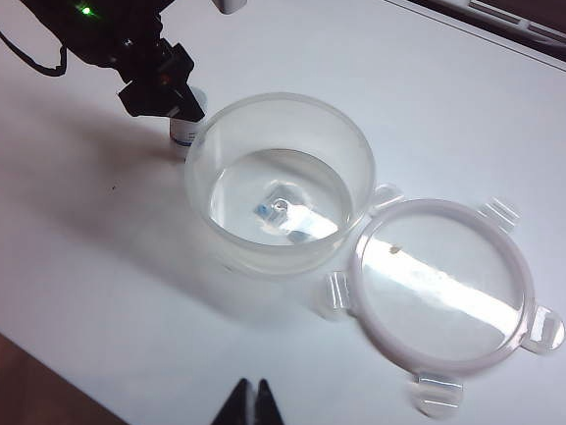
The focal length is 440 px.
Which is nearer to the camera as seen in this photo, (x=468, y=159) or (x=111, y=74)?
(x=468, y=159)

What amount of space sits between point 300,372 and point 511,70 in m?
0.418

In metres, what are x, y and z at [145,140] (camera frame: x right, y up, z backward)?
(-0.142, 0.074, -0.466)

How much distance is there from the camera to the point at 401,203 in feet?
1.390

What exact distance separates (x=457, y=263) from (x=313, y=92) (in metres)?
0.239

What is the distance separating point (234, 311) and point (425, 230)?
0.190m

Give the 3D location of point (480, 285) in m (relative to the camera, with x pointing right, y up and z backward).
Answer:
(0.174, -0.064, -0.391)

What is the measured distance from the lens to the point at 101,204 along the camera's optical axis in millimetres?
431

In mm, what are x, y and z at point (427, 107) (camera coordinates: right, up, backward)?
(159, 116, -490)

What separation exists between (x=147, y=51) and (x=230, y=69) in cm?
21.1

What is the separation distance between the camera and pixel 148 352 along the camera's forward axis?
36.7cm

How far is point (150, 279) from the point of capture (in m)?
0.396

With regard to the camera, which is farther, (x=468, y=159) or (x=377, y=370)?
(x=468, y=159)

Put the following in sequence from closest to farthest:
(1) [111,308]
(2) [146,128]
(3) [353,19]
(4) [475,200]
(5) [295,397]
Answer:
(5) [295,397] < (1) [111,308] < (4) [475,200] < (2) [146,128] < (3) [353,19]

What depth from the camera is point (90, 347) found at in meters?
0.368

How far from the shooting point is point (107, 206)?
43.0cm

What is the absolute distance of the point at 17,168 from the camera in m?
0.450

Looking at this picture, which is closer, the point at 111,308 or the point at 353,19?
the point at 111,308

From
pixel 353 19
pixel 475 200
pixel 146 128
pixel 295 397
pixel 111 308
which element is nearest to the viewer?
pixel 295 397

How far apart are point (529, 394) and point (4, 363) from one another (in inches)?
16.53

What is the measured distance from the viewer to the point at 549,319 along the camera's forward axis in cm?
38.0

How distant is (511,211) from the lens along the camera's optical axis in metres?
0.430

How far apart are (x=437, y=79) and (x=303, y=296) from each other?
0.989 ft
